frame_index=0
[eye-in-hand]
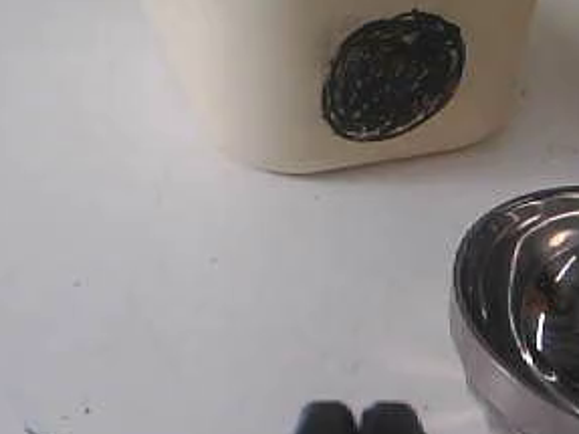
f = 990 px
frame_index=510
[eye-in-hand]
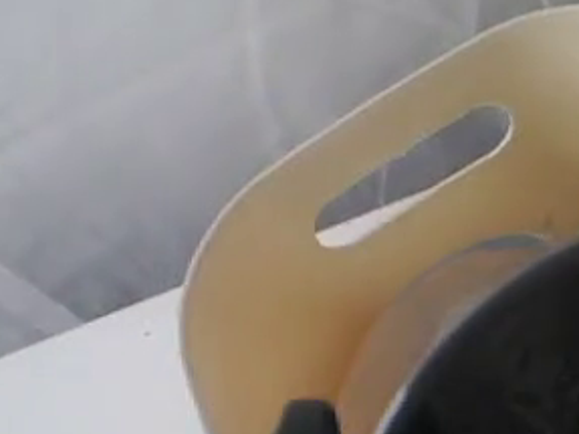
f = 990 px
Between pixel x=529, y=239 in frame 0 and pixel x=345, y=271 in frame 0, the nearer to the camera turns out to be pixel x=529, y=239 in frame 0.
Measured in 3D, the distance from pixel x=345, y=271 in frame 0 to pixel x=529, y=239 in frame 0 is 3.8 inches.
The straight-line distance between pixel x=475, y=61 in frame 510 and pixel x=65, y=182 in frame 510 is 10.5 inches.
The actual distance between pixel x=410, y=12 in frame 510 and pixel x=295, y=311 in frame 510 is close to 7.3 inches.
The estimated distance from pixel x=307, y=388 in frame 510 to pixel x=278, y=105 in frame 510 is 7.5 inches.
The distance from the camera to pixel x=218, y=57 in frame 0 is 16.9 inches.
